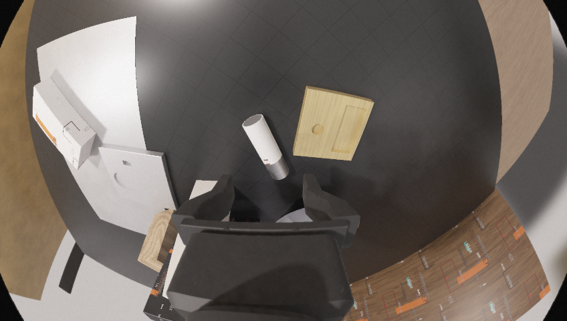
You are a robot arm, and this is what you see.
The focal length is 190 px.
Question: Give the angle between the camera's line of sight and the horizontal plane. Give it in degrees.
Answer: 52

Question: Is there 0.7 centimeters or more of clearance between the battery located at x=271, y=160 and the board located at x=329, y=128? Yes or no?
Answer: Yes

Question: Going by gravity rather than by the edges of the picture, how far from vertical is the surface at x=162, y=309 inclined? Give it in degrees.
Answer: 17

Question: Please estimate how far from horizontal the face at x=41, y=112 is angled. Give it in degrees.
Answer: 0

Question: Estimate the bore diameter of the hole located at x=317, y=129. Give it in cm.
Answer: 1.2

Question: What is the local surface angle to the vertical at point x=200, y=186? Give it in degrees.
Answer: 0

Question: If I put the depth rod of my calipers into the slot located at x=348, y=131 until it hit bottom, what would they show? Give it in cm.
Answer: 0.4

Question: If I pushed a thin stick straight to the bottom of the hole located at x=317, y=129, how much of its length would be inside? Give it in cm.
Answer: 0.6

